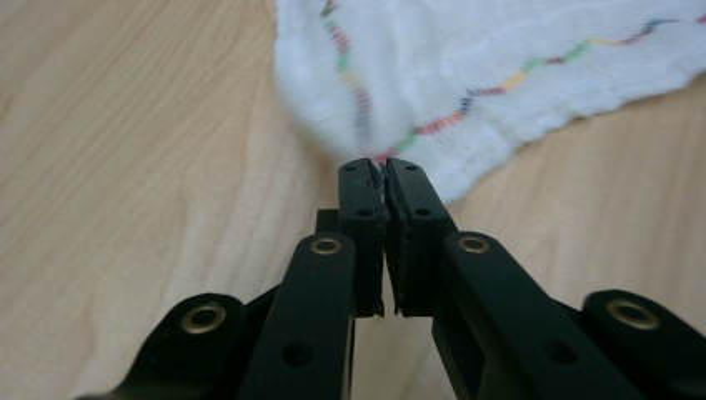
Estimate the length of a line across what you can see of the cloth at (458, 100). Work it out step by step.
Actual span ≈ 14.5 cm
Edges: (283, 100), (626, 100)
Span in pixels = 626 - 283 = 343 px
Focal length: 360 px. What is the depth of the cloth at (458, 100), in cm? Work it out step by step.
Depth = focal length * actual span / span in pixels = 360 * 14.5 / 343 = 15.2 cm
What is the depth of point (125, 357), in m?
0.119
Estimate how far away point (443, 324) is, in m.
0.080
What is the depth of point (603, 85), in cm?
15.4
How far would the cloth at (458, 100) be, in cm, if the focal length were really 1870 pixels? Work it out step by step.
Depth = focal length * actual span / span in pixels = 1870 * 14.5 / 343 = 79.1 cm
